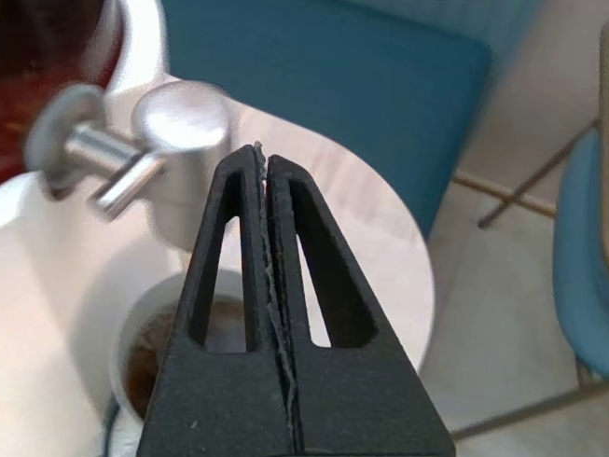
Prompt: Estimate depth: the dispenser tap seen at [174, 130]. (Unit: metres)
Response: 0.163 m

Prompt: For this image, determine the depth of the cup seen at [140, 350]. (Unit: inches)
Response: 10.2 in

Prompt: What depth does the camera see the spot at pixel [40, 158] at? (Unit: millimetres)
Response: 184 mm

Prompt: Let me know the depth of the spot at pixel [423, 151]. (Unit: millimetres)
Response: 980 mm

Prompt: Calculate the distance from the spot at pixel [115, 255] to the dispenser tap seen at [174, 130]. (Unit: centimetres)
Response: 11.0 cm

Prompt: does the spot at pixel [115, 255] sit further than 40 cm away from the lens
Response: nope

